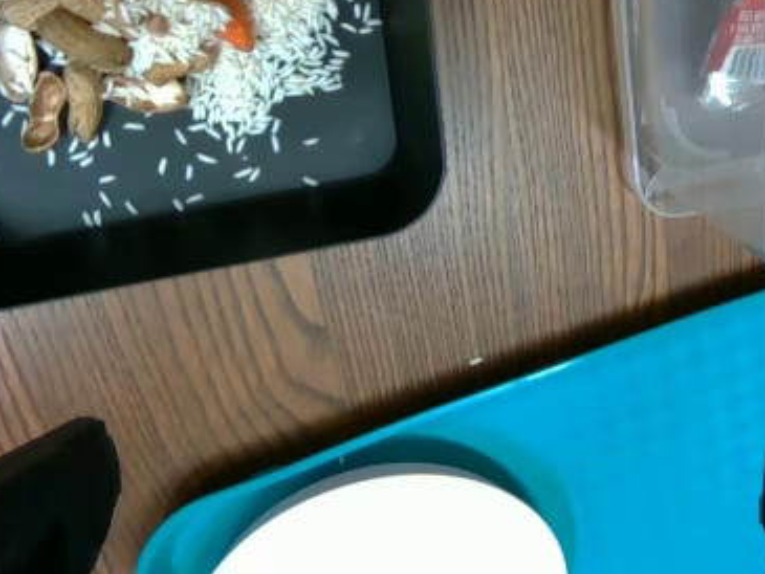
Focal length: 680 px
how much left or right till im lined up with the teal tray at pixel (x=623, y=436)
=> 4 inches to the right
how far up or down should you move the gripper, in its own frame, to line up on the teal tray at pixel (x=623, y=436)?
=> 7 inches down
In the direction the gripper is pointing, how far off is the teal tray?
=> about 8 inches
